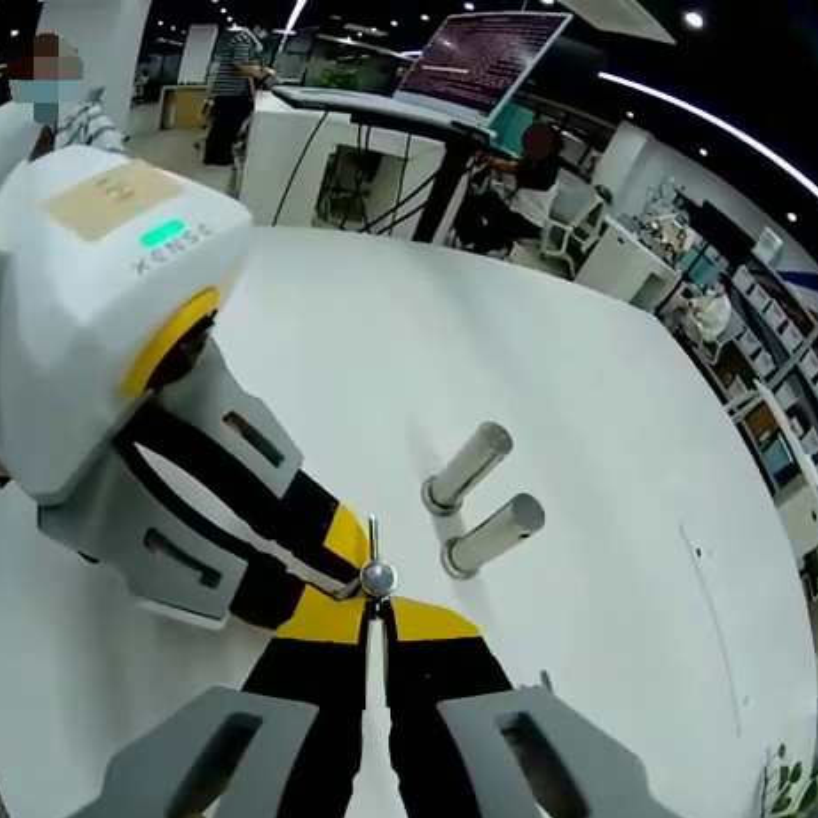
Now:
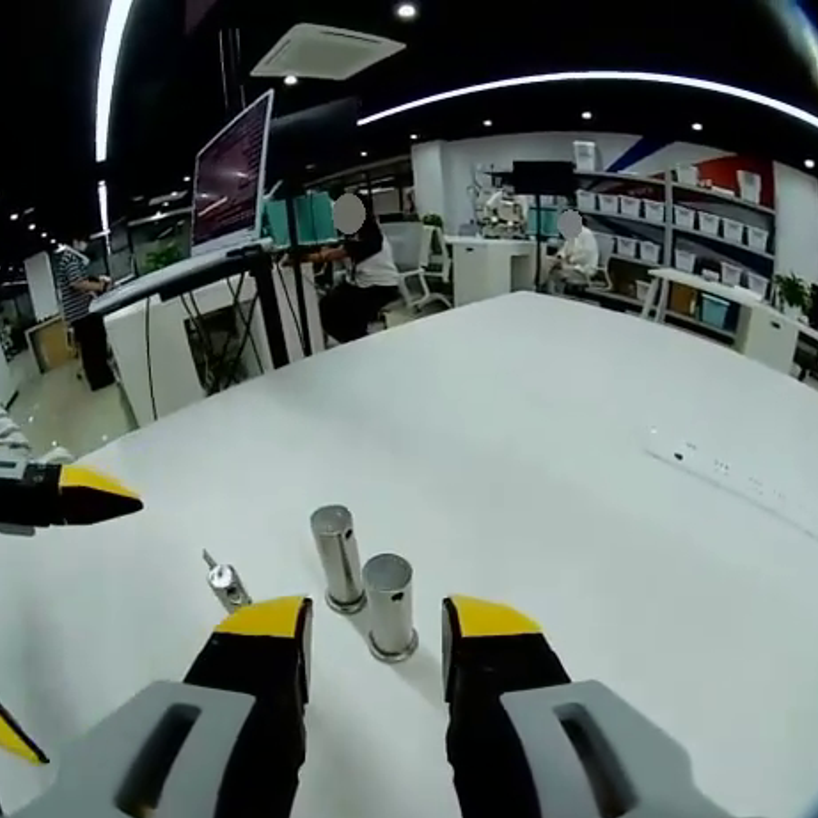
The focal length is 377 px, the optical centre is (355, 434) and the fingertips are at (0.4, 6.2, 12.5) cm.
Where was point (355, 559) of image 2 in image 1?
[481, 476]
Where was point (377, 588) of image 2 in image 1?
[513, 521]
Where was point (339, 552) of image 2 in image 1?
[479, 466]
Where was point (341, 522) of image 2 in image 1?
[502, 445]
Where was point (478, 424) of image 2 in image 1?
[585, 415]
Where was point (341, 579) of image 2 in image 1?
[457, 484]
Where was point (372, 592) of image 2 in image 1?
[502, 519]
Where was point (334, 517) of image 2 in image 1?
[499, 437]
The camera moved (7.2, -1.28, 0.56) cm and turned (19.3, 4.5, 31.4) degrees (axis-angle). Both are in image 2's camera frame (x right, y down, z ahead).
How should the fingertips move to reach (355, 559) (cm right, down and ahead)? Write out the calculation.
Same point in image 1: (481, 476)
Lens distortion: small
Corrected for the turn = (481, 476) rotated by (-19.3, -4.5, -31.4) degrees = (495, 535)
Parallax in x = 495 - 355 = 140 px
Pixels from centre = 495 - 355 = 140 px
Depth = (focal length * move right - pixels from centre * move ahead) / parallax = (377 * 7.2 - 140 * 0.56) / 140 = (2714.4 - 78.4) / 140 = 2636 / 140 = 18.8 cm
Right of the camera: about 0.0 cm
Down from the camera: about 6.5 cm
Offset = (right, down, depth) - fingertips = (0.0, 6.5, 18.8) - (0.4, 6.2, 12.5) = (-0.4, 0.3, 6.3) cm
Between the fingers? no
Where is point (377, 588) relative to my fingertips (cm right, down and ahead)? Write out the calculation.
Same point in image 1: (513, 521)
Lens distortion: too large to triangulate
Depth by eye: about 13.3 cm
Right of the camera: about 0.8 cm
Down from the camera: about 5.8 cm
Offset = (right, down, depth) - fingertips = (0.8, 5.8, 13.3) - (0.4, 6.2, 12.5) = (0.4, -0.4, 0.8) cm
Between the fingers? maybe
